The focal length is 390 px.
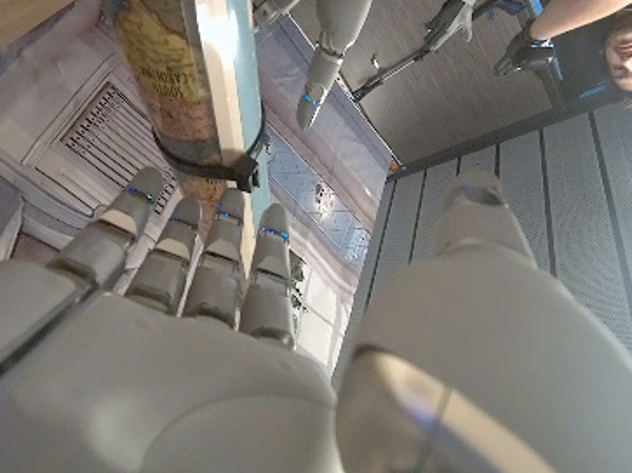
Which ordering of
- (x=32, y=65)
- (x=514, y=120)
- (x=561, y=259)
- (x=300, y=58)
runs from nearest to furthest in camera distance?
(x=32, y=65)
(x=300, y=58)
(x=561, y=259)
(x=514, y=120)

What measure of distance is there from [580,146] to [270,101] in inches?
58.34

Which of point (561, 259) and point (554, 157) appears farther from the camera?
point (554, 157)

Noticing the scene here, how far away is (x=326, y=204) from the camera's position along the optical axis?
991 mm

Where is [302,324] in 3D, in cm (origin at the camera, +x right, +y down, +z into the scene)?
(-3.6, 18.0, 86.4)

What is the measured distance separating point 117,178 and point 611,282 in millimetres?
1460

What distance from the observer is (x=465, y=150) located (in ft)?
7.153

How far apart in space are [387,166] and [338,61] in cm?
94.7

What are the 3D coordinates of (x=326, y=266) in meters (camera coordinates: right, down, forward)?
(0.020, 0.067, 0.952)

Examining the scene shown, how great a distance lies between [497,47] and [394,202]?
0.822 metres

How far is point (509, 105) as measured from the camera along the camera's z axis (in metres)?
2.059

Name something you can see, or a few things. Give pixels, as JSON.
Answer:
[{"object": "rolled map", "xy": [178, 33]}]

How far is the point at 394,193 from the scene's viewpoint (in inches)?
88.07

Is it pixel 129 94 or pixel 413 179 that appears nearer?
pixel 129 94

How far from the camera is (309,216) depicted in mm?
937

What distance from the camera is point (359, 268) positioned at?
40.88 inches

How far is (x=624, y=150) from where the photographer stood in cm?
163.1

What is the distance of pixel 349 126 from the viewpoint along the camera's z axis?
112.4 centimetres
